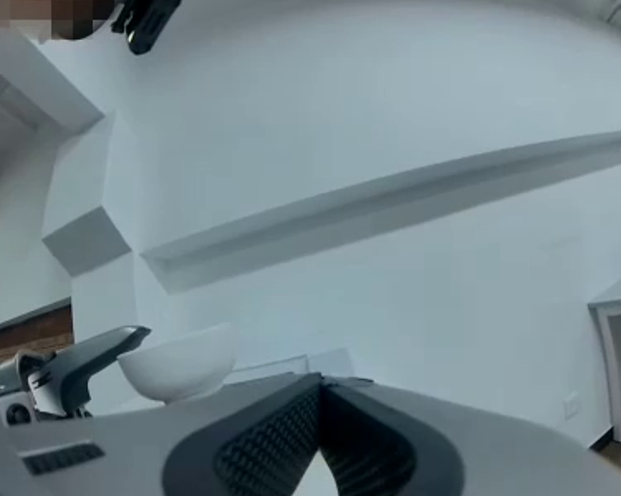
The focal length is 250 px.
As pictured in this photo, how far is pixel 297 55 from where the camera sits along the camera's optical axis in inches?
41.60

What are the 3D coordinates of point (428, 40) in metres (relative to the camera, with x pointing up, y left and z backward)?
(1.100, -0.607, -1.016)

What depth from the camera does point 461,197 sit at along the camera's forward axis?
0.93 m

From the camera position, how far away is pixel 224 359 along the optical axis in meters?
0.17

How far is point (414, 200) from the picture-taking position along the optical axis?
0.94 meters

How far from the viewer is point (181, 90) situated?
1.08m

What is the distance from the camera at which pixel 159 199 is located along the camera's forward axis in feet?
2.96

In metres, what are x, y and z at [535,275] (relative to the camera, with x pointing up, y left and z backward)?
(-0.109, -0.914, -0.800)

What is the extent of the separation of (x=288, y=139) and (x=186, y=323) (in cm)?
82.0

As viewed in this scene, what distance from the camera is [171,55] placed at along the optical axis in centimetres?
121.3

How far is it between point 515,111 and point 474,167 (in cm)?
36.5

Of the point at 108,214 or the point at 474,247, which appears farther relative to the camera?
the point at 474,247

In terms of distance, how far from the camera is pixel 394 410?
0.07 metres

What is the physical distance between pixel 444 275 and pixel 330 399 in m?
0.91

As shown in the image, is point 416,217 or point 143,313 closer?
point 143,313

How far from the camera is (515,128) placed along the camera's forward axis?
81.5 centimetres

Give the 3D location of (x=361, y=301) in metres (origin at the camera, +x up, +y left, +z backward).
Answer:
(-0.192, -0.182, -0.865)

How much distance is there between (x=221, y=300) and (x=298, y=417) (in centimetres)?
91.8

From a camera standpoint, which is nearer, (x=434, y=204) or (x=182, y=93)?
(x=434, y=204)

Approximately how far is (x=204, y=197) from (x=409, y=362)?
946 mm

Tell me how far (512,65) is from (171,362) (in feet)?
5.79
